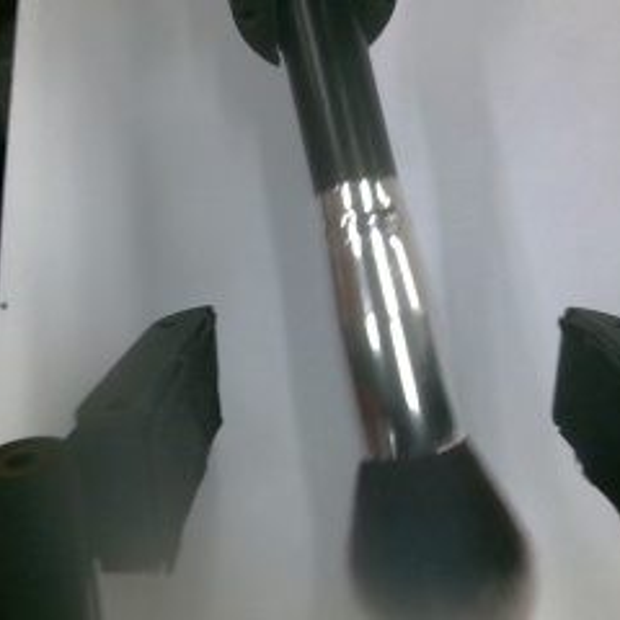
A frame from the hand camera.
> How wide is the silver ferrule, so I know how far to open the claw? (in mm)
about 16 millimeters
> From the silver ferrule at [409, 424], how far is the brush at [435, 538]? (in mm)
about 17 millimeters
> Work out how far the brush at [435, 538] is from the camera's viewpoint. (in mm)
about 83 millimeters
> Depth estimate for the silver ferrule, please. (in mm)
about 87 millimeters
